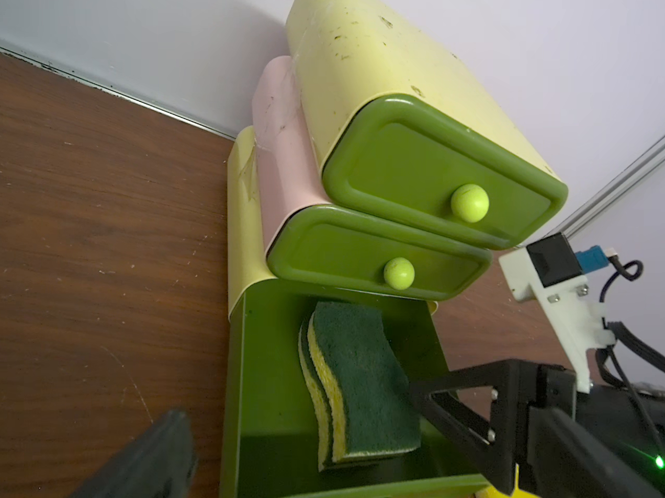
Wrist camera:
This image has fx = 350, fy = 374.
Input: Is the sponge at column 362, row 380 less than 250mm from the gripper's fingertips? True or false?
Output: true
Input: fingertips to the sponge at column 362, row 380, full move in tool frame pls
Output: 3mm right / 147mm down / 125mm forward
